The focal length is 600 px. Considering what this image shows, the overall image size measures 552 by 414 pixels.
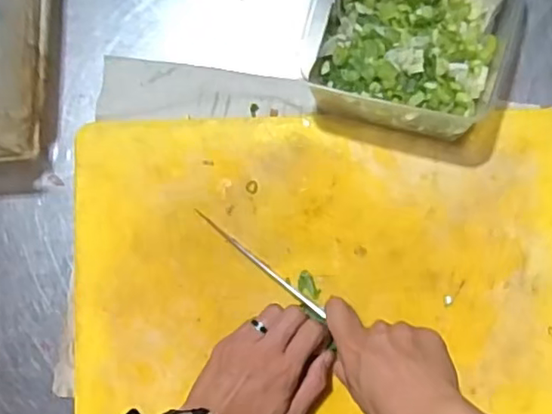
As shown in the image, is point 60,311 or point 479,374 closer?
point 479,374

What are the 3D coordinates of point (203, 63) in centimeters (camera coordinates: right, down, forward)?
(-6.5, -12.8, 59.0)

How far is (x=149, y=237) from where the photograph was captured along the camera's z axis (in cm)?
55.8

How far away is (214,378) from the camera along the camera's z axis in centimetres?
47.6

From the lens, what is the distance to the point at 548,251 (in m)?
0.505

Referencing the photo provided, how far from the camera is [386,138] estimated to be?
1.773 feet

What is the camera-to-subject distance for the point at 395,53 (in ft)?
1.704

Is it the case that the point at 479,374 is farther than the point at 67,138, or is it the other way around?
the point at 67,138

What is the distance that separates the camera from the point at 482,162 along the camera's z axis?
52.9cm

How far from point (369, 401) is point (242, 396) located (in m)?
0.104

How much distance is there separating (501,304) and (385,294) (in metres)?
0.101

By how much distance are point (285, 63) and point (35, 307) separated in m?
0.321

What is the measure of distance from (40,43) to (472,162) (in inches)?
16.23

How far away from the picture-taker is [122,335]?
1.793ft

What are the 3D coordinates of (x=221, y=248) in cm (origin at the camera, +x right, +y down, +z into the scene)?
(-4.8, 4.0, 54.6)

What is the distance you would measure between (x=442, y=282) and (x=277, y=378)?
167 millimetres

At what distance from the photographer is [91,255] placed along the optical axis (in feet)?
1.862

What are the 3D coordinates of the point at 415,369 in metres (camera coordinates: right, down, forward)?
(0.100, 0.116, 0.414)

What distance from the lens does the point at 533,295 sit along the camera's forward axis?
19.79 inches

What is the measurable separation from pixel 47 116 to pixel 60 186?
0.232 feet

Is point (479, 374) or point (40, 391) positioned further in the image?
point (40, 391)
